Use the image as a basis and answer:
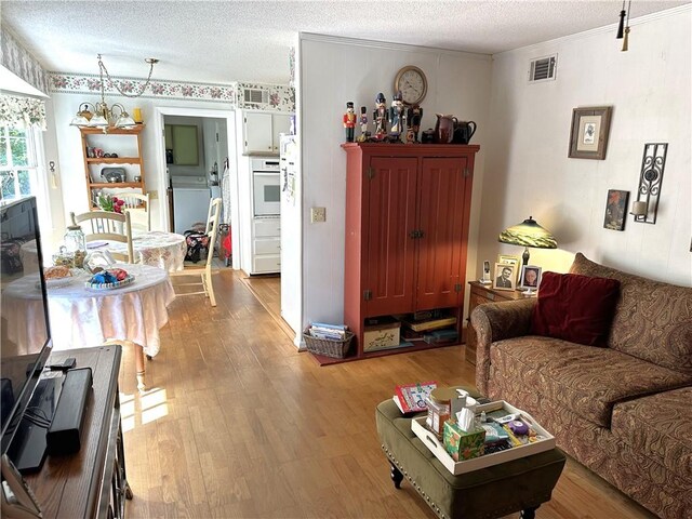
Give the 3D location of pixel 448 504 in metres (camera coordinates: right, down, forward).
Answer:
(0.38, 0.90, 1.75)

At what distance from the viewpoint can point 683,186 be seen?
2686mm

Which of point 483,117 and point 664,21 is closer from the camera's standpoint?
point 664,21

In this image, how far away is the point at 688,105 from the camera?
2.65 meters

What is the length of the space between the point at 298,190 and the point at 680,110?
8.00ft

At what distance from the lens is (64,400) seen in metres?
1.43

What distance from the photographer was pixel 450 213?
12.3 feet

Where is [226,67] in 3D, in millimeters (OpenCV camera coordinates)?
(-1175, -1887, 4688)

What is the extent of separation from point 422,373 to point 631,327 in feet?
4.55

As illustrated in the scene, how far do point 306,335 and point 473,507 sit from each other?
2.12 meters

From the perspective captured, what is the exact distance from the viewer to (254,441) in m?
2.59

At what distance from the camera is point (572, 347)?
106 inches

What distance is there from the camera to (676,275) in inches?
109

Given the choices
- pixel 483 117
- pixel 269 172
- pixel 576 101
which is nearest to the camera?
pixel 576 101

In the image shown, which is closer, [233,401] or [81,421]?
[81,421]

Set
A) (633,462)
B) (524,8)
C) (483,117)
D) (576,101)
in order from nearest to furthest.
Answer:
1. (633,462)
2. (524,8)
3. (576,101)
4. (483,117)

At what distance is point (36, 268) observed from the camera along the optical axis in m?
1.52

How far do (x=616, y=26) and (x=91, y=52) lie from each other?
4.03 metres

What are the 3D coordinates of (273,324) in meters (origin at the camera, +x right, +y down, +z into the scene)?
(-0.67, 0.60, 4.39)

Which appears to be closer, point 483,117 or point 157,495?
point 157,495

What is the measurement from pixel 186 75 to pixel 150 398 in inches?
143

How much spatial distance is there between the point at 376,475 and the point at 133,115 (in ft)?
16.6

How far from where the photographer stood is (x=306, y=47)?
3367mm
